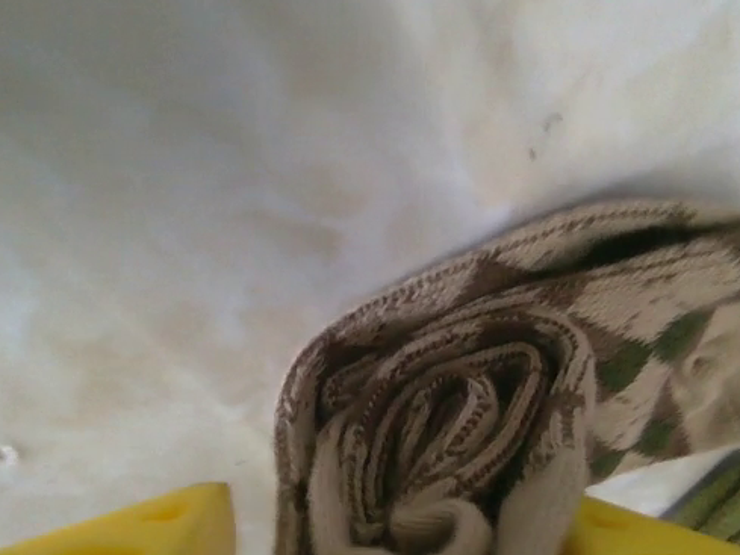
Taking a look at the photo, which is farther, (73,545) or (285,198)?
(285,198)

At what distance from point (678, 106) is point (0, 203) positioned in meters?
0.110

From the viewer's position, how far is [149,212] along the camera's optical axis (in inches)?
3.33

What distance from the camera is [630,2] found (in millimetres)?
93

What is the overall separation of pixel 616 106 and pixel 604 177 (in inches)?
0.52

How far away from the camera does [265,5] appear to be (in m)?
0.076

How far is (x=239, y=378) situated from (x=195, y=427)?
0.52 inches

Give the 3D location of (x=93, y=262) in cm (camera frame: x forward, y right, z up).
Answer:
(8.6, -4.0, 0.2)

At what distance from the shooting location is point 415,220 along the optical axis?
0.101 m

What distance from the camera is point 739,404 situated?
0.454ft

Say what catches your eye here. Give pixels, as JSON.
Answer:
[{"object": "brown-and-tan argyle sock", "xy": [433, 428]}]

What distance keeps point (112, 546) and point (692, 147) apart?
4.62 inches

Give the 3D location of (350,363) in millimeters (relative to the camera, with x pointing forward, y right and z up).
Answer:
(102, -3, -15)

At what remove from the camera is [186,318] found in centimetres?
9.6

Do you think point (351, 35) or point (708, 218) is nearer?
point (351, 35)

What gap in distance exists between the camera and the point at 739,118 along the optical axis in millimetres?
114

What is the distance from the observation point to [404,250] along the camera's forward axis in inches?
4.07
